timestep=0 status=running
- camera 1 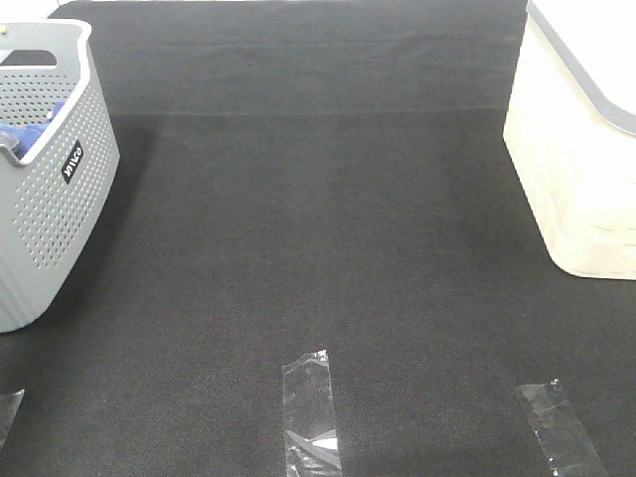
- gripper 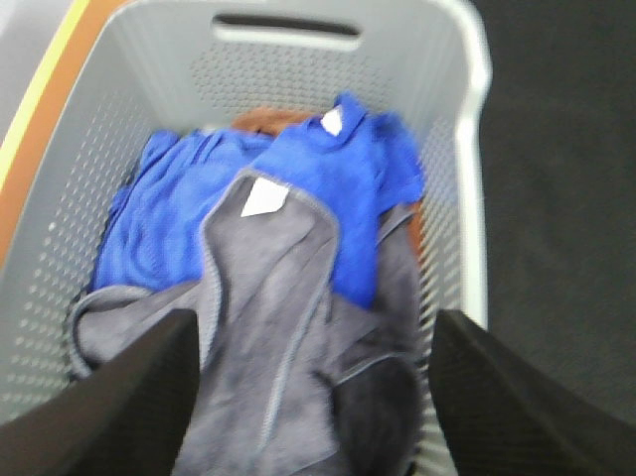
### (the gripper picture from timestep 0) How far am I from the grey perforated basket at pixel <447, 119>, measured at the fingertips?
10.1 inches.

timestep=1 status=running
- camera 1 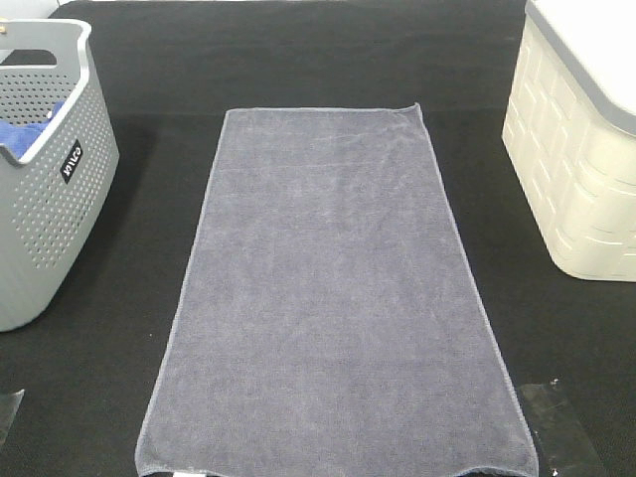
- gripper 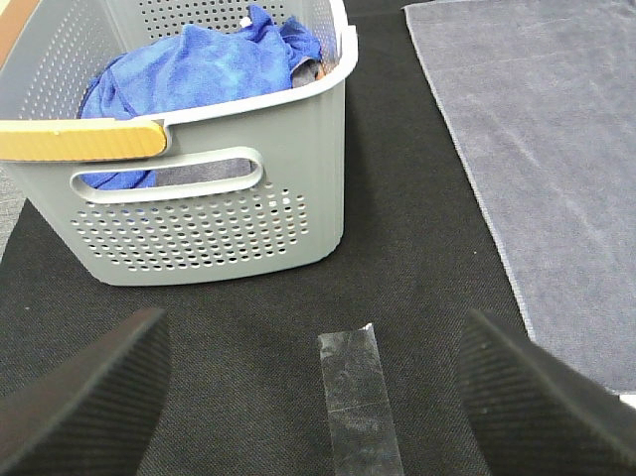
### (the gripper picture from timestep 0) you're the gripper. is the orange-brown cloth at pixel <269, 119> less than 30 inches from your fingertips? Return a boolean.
True

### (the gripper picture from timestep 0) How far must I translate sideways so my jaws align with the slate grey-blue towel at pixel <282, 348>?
Left: 0.7 inches.

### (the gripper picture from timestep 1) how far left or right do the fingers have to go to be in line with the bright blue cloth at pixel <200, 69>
Left: 4.3 inches.

